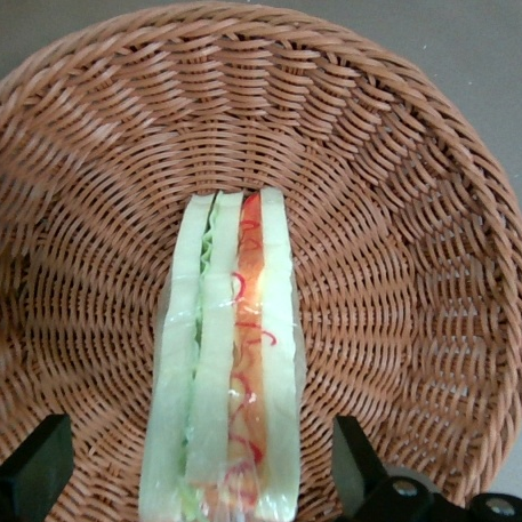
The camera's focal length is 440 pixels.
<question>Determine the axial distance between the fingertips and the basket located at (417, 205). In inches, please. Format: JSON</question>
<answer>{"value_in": 3.0}</answer>
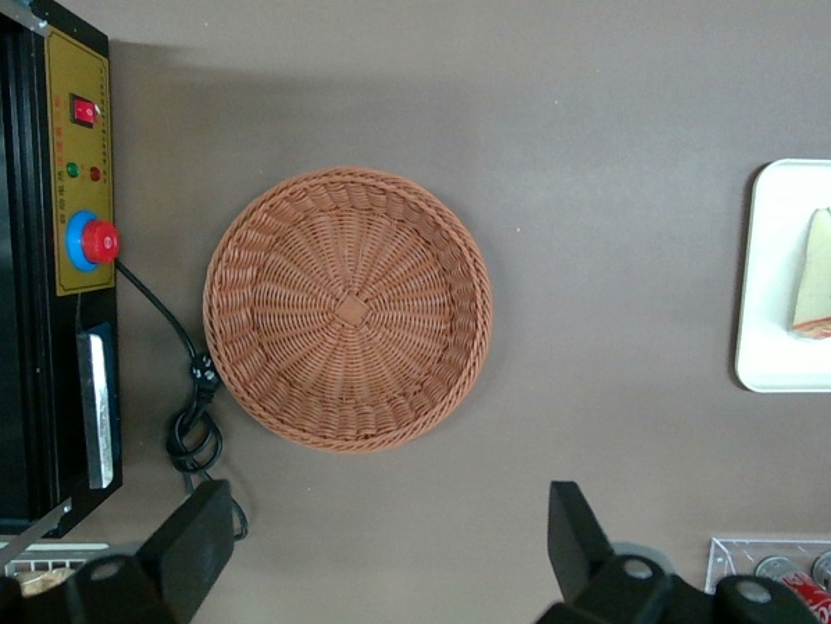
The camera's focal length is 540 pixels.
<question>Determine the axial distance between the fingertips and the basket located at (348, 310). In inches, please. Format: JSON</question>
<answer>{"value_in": 16.9}</answer>
